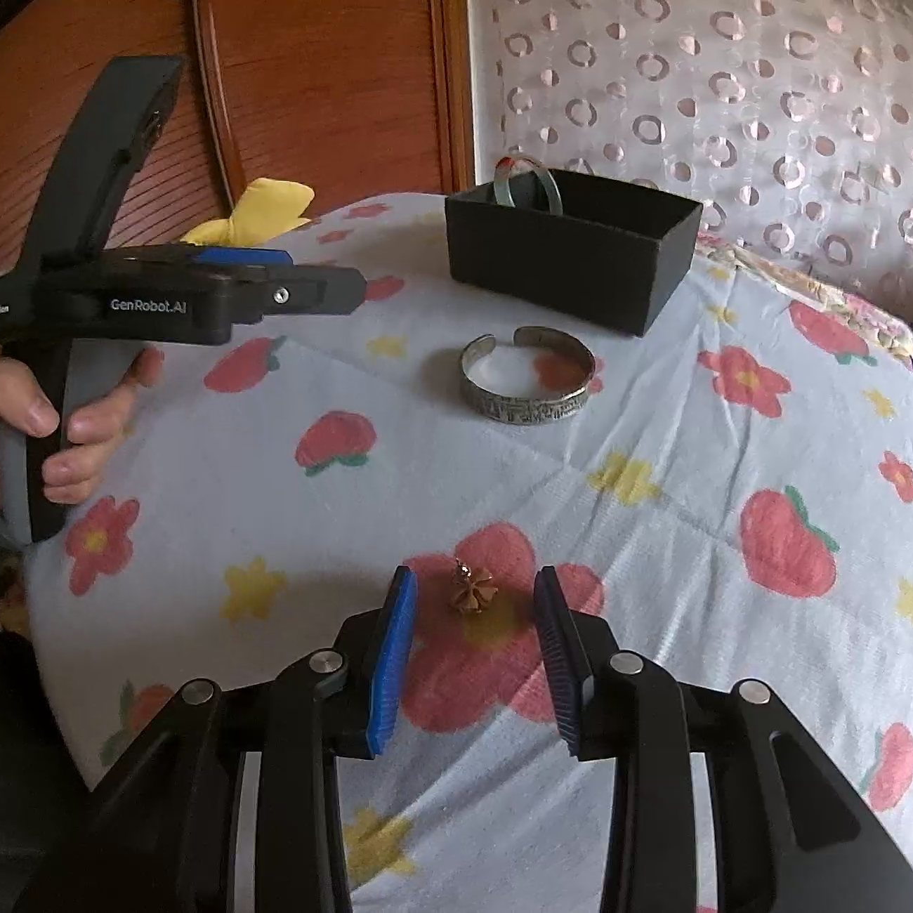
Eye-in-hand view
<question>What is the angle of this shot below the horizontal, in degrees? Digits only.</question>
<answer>49</answer>
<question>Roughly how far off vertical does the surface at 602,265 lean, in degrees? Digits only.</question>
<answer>1</answer>
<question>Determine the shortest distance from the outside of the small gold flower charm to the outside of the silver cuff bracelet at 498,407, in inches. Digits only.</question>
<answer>2.5</answer>
